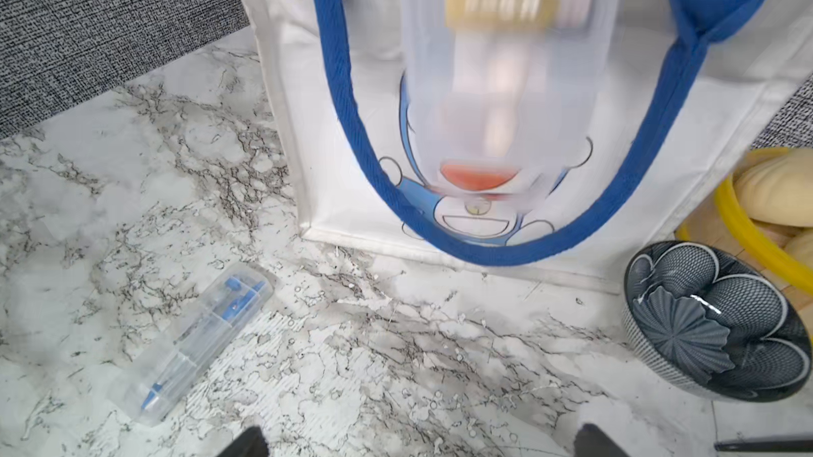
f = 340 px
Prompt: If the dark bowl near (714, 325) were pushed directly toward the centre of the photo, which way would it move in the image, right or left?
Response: Left

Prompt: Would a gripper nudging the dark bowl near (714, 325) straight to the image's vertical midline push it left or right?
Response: Left

